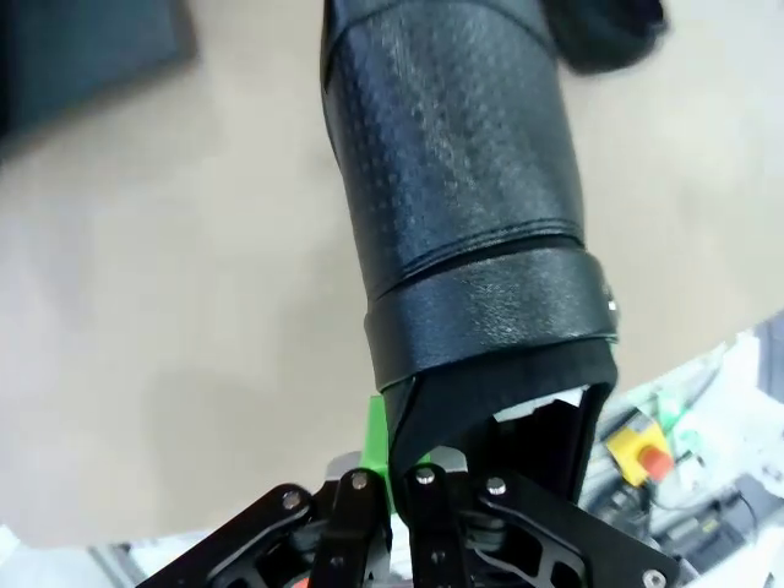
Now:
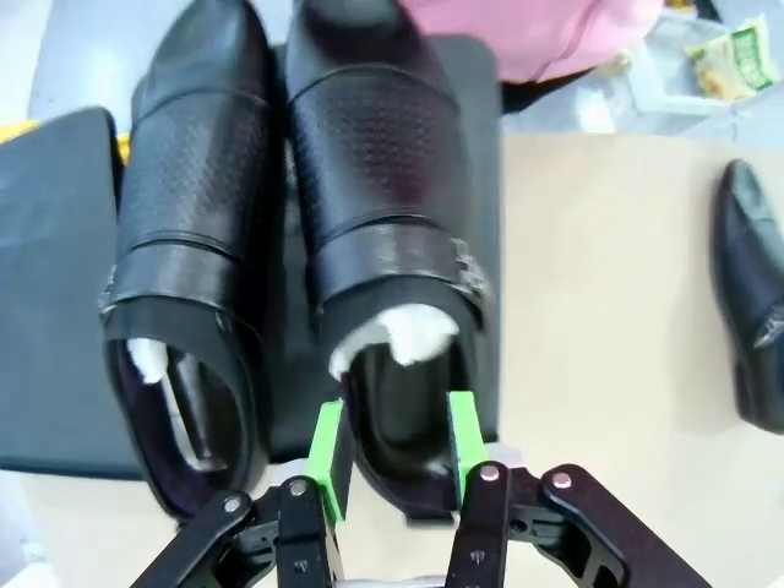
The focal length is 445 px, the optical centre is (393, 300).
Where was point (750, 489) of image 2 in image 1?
[628, 177]
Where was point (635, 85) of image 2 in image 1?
out of view
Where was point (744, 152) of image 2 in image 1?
out of view
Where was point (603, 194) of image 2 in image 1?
out of view
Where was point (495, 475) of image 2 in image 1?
on the gripper
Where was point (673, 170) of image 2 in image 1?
out of view
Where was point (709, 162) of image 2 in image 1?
out of view
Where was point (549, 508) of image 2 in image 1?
on the gripper
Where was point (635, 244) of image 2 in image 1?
out of view
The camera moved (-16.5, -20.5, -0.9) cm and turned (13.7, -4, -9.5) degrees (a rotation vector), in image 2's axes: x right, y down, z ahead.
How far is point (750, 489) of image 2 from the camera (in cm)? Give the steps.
In image 1: (628, 177)
Lens distortion: too large to triangulate
Depth by eye ≈ 35.7 cm
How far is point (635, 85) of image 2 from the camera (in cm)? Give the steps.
In image 1: out of view, so can't triangulate
Depth by eye ≈ 127.3 cm
